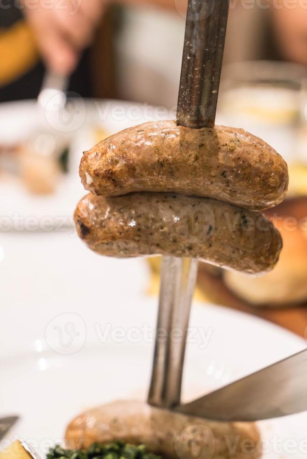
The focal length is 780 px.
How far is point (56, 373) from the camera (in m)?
0.442
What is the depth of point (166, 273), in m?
0.395
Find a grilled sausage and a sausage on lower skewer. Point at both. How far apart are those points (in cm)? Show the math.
Grilled sausage: at (179, 229), depth: about 35.2 cm
Sausage on lower skewer: at (187, 164), depth: about 33.2 cm
Gap in the image plane: about 2.8 cm
Depth gap = 35.2 - 33.2 = 2.0 cm
Total distance = sqrt(gap in the image plane^2 + depth gap^2) = sqrt(2.8^2 + 2.0^2) = 3.4 cm
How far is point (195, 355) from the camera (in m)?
0.468
